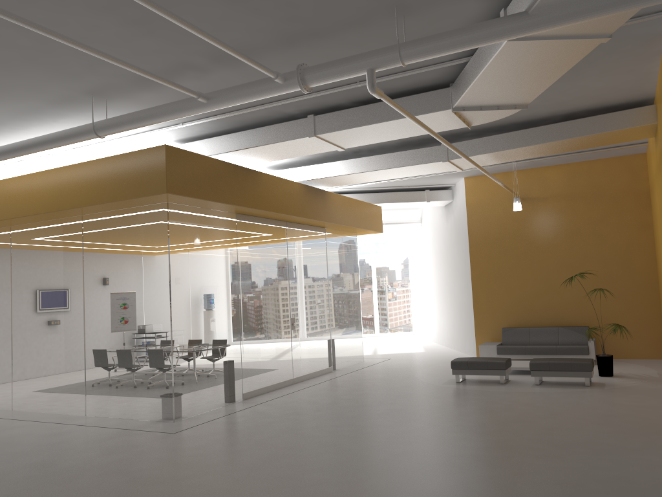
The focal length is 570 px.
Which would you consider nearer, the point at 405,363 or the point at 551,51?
the point at 551,51

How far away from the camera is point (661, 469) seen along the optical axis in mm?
5321

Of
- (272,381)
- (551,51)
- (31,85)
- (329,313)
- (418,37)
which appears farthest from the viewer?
(329,313)

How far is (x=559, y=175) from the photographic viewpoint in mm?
13411

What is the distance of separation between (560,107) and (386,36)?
4158 millimetres

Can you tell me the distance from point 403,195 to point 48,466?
36.4ft

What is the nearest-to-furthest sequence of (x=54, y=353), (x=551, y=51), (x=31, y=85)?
(x=551, y=51) < (x=31, y=85) < (x=54, y=353)

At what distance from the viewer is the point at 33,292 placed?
32.9 feet

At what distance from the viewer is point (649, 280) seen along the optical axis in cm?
1247

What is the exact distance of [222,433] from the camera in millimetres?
7595

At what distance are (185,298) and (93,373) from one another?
205 centimetres

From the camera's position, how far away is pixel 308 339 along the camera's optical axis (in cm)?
1219

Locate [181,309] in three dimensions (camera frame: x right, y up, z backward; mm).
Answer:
(-2288, -928, -8801)

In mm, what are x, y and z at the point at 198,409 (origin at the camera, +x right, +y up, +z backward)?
(-2066, -2511, -8959)

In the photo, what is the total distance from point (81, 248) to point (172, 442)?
13.1 ft

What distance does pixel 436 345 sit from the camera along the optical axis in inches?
692

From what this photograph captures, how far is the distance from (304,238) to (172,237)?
13.3 feet

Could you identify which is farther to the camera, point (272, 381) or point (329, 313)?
point (329, 313)

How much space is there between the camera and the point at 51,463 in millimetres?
6606

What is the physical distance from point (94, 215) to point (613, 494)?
26.9 feet

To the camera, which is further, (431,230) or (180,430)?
(431,230)

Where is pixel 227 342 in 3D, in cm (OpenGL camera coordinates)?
(-175, -159, -973)

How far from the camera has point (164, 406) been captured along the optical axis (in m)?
8.54
